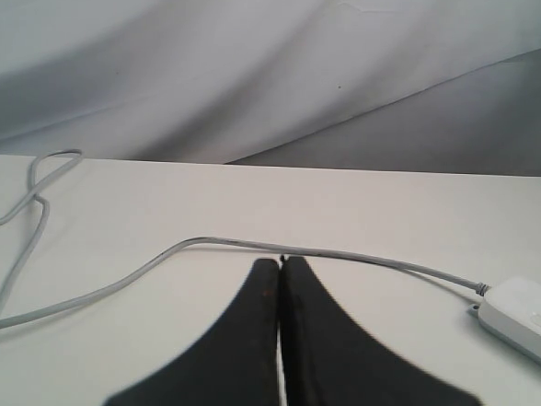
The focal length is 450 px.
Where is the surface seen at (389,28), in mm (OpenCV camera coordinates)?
(220, -323, 829)

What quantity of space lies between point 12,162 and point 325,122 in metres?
0.555

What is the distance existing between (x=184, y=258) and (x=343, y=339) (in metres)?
0.412

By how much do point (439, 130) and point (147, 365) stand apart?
0.797 m

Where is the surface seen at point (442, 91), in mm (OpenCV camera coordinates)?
(344, -223, 902)

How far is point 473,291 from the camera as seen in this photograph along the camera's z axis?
449 mm

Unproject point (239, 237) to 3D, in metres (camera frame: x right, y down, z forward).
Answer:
(-0.035, 0.039, 0.513)

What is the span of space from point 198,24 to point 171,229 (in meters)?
0.425

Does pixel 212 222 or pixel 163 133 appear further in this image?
pixel 163 133

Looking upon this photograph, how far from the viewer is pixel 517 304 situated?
15.58 inches

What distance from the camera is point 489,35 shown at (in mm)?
849

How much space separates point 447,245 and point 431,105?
0.481 m

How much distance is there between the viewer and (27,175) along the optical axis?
63.0 centimetres

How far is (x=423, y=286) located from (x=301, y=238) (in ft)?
0.462

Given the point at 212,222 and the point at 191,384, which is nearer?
the point at 191,384

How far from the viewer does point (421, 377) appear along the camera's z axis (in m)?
0.064

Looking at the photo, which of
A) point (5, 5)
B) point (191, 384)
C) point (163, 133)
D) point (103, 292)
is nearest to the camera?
point (191, 384)

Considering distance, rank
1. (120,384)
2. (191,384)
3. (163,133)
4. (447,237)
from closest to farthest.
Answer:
(191,384), (120,384), (447,237), (163,133)

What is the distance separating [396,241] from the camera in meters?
0.524

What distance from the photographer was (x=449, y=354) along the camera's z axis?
37.6cm

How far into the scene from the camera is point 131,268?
45.5cm

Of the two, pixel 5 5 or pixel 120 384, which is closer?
pixel 120 384

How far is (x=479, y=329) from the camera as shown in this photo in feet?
1.326
